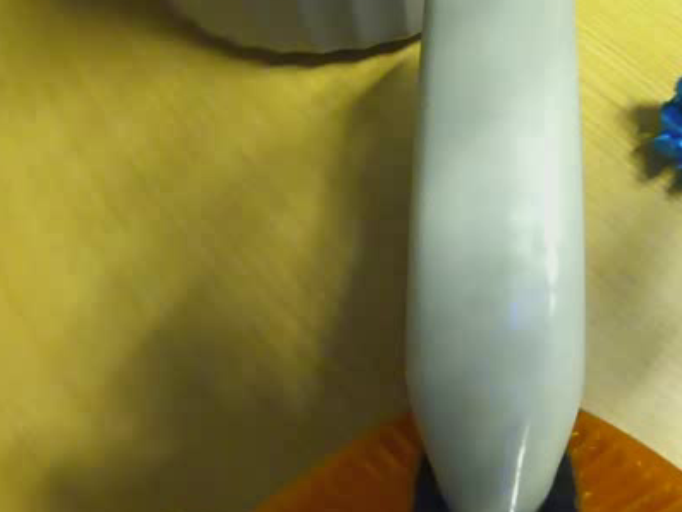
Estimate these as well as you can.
<question>How far is the broom at pixel 495,203 from me, looking through this camera?</question>
<answer>9.6 centimeters.</answer>
<question>Need to know the nearer one: the point at 557,432 or the point at 622,232.</question>
<answer>The point at 557,432 sits closer.</answer>
<question>Am I right that the point at 476,310 is closer to the camera than the point at 629,193, or not? (yes/no)</question>
<answer>yes</answer>
<question>Tell me the distance from the viewpoint to the point at 339,421.</question>
<answer>About 17.6 centimeters from the camera.</answer>
<question>Would the point at 653,152 be more than 7 centimeters from the camera in this shot? (yes/no)</question>
<answer>yes</answer>
<question>From the camera, how far is the point at 679,54?</question>
<answer>Depth: 16.6 centimeters.</answer>
